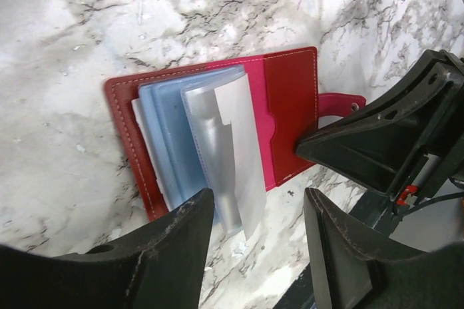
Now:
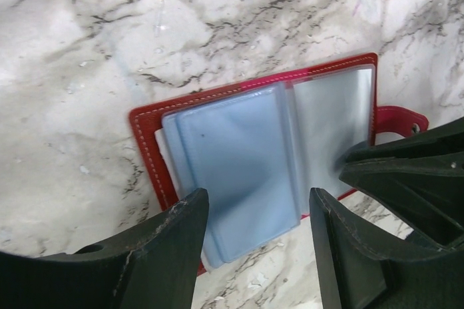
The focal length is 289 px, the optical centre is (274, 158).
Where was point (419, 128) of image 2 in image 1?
[358, 105]
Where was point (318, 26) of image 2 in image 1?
[271, 18]
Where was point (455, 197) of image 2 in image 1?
[392, 147]
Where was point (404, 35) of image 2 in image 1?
[337, 27]
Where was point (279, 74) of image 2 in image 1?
[243, 58]
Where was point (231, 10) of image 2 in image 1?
[201, 2]
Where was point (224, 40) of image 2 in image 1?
[196, 29]
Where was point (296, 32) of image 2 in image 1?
[254, 23]
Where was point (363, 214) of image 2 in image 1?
[321, 183]
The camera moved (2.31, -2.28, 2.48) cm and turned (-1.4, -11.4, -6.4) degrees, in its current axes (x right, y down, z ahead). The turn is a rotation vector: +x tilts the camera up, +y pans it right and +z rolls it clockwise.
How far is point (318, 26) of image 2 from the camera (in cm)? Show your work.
Match in image 1: (271, 18)
Lens distortion: small
Without the rotation = (271, 18) rotated by (1.4, 11.4, 6.4) degrees = (346, 10)
Shift in x = 346 − 318 = 28 px
Pixels from centre = 346 − 274 = 72 px
Depth = (focal length × move right − pixels from centre × move ahead) ÷ shift = (289 × 2.31 − 72 × 2.48) ÷ 28 = (667.59 − 178.56) ÷ 28 = 489.03 ÷ 28 = 17.5 cm
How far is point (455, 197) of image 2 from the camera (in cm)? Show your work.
Match in image 1: (392, 147)
Lens distortion: small
Without the rotation = (392, 147) rotated by (1.4, 11.4, 6.4) degrees = (467, 156)
Shift in y = 156 − 197 = -41 px
Pixels from centre = 156 − 158 = -2 px
Depth = (focal length × move down − pixels from centre × move ahead) ÷ shift = (289 × (-2.28) − (-2) × 2.48) ÷ (-41) = (-658.92 − (-4.96)) ÷ (-41) = -653.96 ÷ (-41) = 16.0 cm
